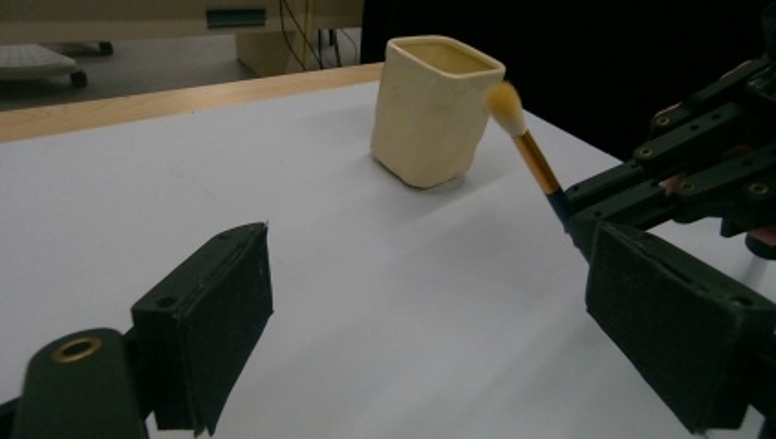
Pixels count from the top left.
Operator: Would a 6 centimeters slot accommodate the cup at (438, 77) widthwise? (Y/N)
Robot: N
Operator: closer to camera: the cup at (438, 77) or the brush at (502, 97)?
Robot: The brush is nearer.
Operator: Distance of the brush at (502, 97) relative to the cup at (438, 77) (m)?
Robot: It comes to 0.162 meters.
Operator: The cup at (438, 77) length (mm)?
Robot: It's 136 millimeters long.
